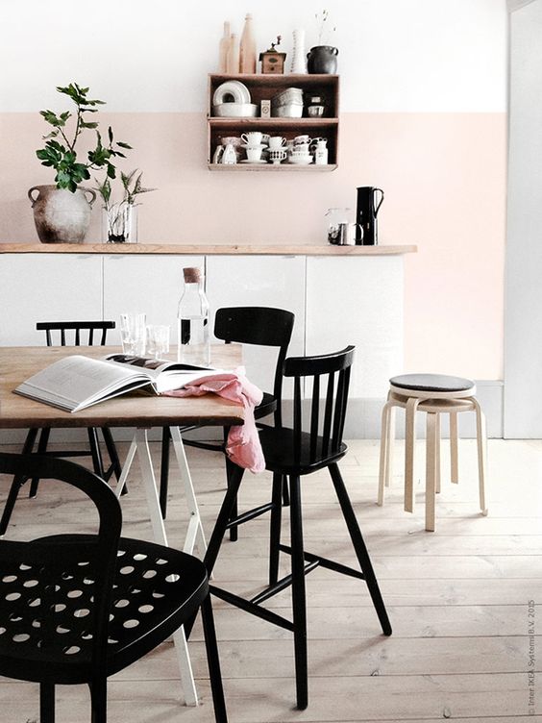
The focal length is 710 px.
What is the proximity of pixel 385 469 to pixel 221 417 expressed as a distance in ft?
6.36

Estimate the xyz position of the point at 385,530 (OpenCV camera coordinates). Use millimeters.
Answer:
(469, 689, 2918)

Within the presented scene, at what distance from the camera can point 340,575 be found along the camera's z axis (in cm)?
248

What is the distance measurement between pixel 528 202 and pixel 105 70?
2.73 m

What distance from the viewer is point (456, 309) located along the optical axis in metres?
4.65

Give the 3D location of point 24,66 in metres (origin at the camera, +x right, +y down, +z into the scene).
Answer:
(-1.51, -1.80, 4.37)

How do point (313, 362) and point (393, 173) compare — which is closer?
point (313, 362)

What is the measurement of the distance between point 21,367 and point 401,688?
137cm

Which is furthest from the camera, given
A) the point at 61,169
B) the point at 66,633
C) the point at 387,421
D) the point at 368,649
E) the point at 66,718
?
the point at 61,169

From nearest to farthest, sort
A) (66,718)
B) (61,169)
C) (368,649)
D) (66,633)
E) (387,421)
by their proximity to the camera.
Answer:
(66,633)
(66,718)
(368,649)
(387,421)
(61,169)

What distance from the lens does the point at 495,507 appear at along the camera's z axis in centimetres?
321

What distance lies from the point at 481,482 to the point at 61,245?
2.54 meters

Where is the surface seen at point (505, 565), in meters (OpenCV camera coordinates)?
(0.85, 0.74, 2.58)

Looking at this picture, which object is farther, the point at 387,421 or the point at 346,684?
the point at 387,421

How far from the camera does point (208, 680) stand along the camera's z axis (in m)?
1.86

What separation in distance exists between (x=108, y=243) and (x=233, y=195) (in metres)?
0.93

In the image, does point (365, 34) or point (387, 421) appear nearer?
point (387, 421)

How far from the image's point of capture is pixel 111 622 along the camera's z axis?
123 cm

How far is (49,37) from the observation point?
4.37 m

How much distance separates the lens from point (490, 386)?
454 cm

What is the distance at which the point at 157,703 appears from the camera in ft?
5.81

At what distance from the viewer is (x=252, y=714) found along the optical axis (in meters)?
1.73

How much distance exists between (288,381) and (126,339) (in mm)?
2049
